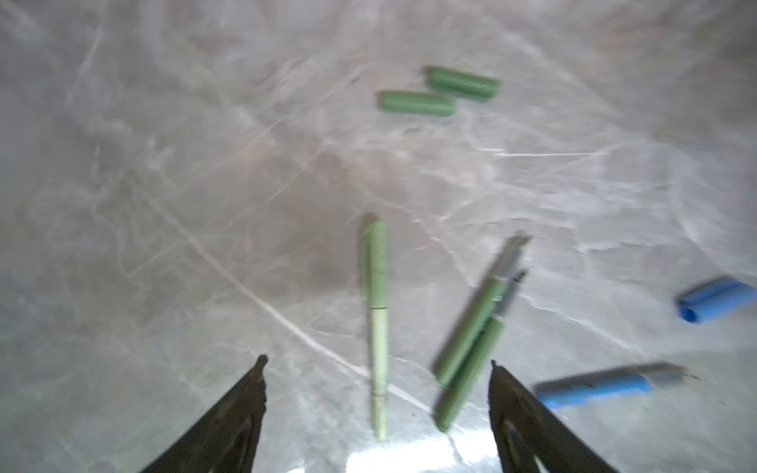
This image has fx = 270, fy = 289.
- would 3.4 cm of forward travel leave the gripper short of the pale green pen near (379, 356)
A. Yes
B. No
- A
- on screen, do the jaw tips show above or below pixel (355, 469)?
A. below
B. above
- B
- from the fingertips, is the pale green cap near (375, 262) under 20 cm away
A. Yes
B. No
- A
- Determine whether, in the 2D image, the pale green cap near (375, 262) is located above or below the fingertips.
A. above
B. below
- A
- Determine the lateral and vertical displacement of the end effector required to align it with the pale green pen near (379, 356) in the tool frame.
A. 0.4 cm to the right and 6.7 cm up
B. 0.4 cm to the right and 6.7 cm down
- B
